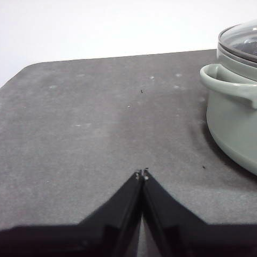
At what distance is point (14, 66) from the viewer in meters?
0.778

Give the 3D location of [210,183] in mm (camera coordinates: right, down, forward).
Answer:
(97, 65, 282)

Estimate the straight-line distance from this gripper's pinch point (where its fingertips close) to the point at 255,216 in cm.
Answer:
16.7

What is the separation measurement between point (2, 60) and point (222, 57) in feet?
2.338

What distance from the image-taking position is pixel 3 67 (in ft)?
2.556

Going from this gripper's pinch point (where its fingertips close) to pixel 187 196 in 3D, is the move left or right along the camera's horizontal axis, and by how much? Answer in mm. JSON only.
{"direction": "right", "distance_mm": 59}

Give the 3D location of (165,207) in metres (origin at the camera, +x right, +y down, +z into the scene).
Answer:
(0.013, 0.029, 0.088)

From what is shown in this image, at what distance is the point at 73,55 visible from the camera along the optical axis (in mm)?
763

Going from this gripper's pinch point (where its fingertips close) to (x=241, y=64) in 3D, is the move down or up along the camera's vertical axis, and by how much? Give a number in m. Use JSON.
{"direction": "up", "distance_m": 0.091}

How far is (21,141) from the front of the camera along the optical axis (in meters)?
0.401

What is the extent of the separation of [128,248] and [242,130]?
0.680 feet

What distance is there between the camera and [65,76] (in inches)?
25.61

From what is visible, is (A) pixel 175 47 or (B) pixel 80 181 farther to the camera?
(A) pixel 175 47

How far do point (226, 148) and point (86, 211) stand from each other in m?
0.177

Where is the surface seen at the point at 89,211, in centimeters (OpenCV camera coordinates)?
(-4.3, 9.1, 26.9)

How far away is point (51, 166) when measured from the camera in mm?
342

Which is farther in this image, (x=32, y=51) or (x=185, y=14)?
(x=32, y=51)

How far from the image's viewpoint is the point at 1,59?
767 millimetres

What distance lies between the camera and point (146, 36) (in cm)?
73.7

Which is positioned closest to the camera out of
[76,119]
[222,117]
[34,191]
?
[222,117]

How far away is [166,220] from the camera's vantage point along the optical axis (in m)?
0.080

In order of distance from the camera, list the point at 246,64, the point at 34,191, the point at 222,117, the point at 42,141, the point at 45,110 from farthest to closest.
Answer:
the point at 45,110 > the point at 42,141 > the point at 34,191 > the point at 222,117 > the point at 246,64

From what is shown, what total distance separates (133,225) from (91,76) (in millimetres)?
572

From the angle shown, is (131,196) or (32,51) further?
(32,51)

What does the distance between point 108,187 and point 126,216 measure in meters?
0.219

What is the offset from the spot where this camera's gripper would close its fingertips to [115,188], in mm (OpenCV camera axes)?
(-23, 45, 162)

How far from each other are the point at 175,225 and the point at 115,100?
1.481ft
